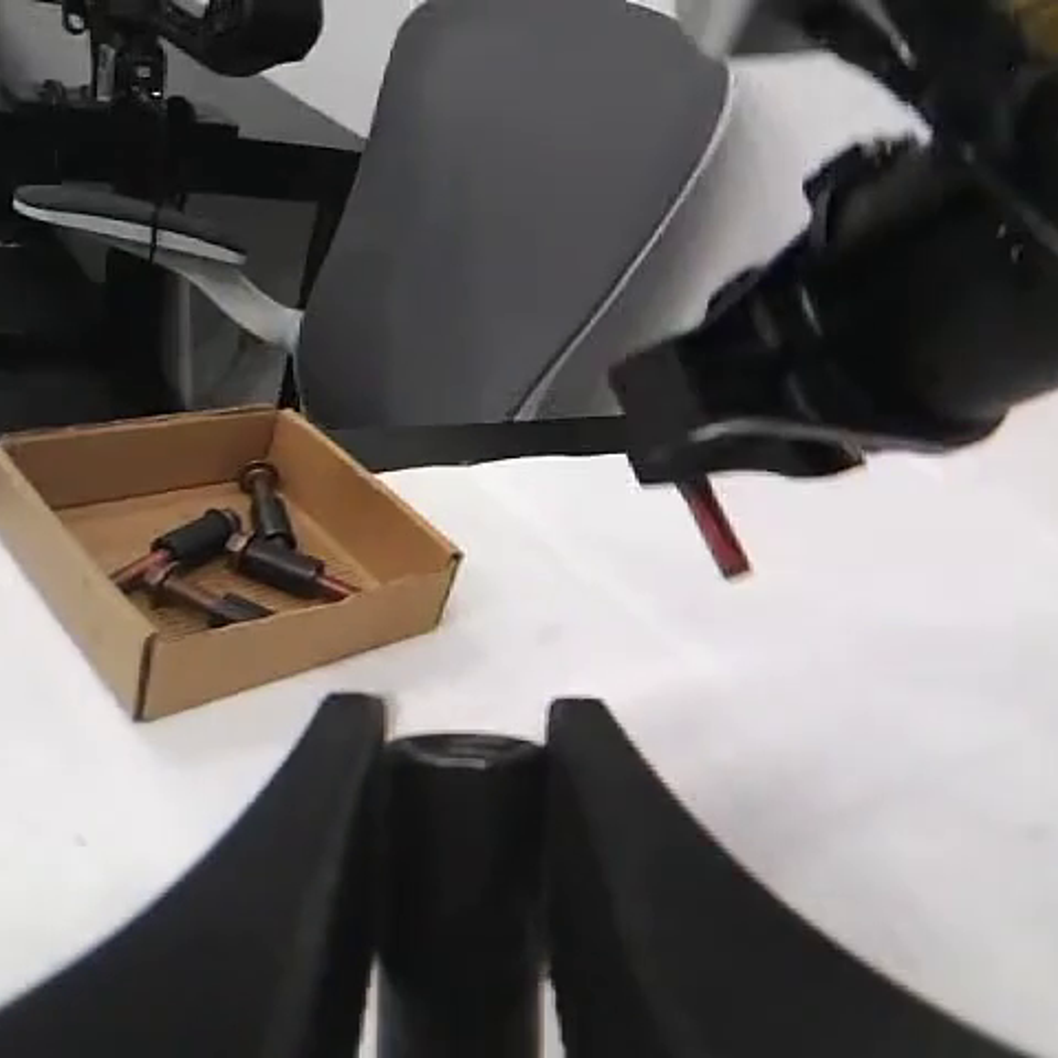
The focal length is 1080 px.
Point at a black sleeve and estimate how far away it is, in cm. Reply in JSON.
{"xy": [461, 884], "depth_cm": 10.1}
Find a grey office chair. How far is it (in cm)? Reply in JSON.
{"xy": [505, 221], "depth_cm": 103.5}
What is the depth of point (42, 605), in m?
0.447
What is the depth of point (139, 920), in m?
0.074
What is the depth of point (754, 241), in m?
0.939
